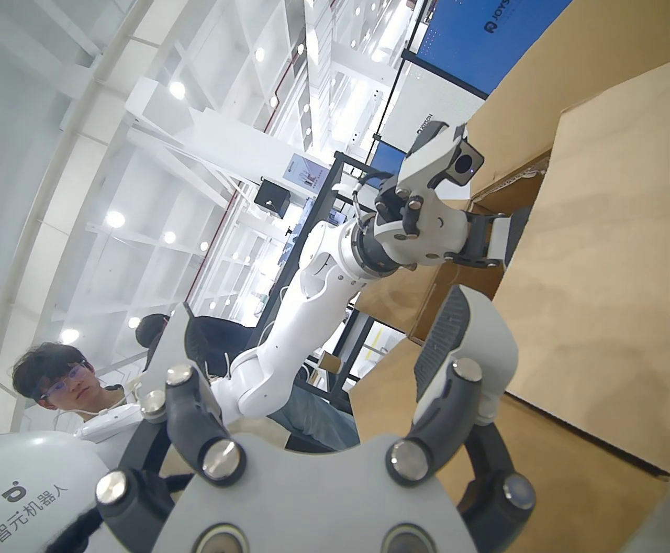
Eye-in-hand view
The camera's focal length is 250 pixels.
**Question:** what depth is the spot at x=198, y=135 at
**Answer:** Its depth is about 10.9 feet.

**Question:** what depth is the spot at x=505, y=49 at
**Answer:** Its depth is about 5.3 feet.

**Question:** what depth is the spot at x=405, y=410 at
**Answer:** Its depth is about 0.8 feet.

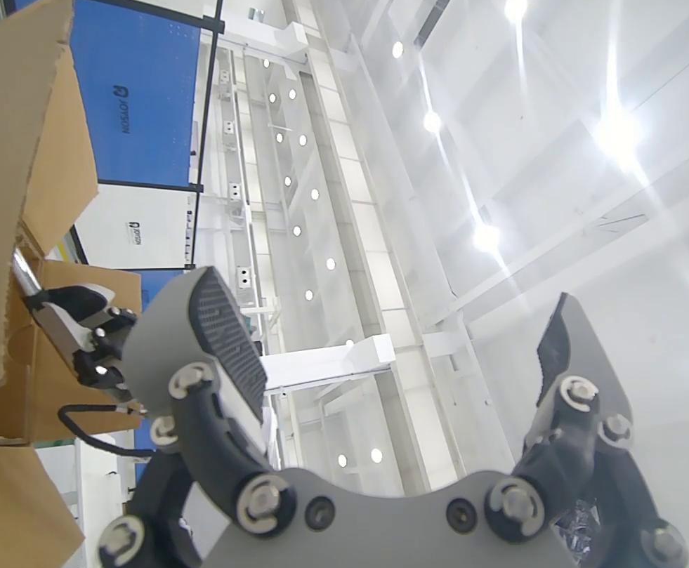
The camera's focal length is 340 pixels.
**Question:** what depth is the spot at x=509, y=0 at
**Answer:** Its depth is about 12.6 feet.

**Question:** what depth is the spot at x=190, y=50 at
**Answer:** Its depth is about 6.5 feet.

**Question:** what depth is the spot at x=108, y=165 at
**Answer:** Its depth is about 8.5 feet.

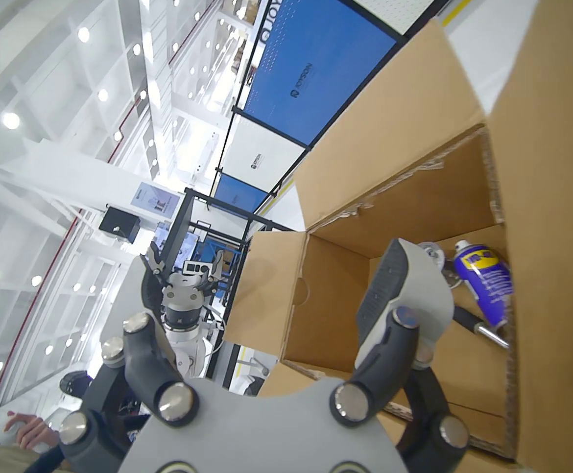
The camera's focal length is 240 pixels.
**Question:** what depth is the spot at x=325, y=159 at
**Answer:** Its depth is about 1.2 feet.

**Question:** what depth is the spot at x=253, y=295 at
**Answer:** Its depth is about 1.4 feet.

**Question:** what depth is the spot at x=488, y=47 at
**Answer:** Its depth is about 3.5 feet.

